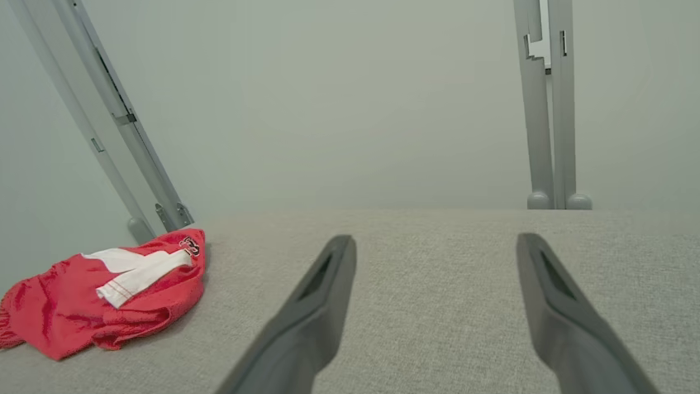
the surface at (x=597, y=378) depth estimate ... 0.063 meters.
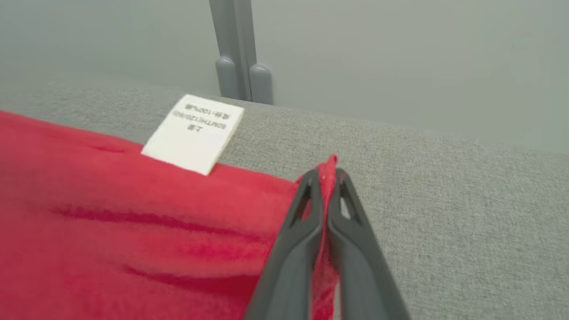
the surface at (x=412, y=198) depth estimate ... 0.220 meters.
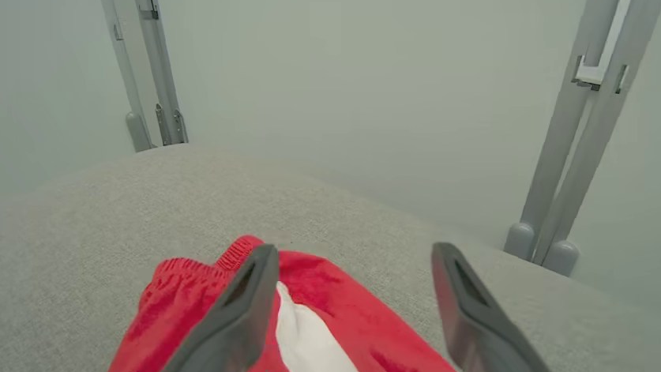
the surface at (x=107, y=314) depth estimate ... 0.288 meters.
